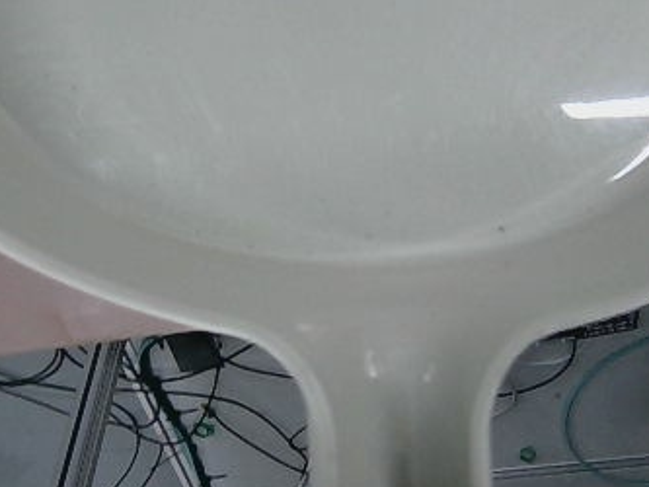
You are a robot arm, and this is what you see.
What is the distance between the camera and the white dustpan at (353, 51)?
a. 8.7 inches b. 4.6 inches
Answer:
a
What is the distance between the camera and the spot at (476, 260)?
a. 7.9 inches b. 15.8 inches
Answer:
a
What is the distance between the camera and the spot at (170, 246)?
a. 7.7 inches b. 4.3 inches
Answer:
a
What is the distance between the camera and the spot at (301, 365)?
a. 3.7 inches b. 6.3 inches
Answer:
b
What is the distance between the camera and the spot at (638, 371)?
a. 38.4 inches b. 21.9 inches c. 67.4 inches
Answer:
c
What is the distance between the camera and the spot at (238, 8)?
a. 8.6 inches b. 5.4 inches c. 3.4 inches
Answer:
a
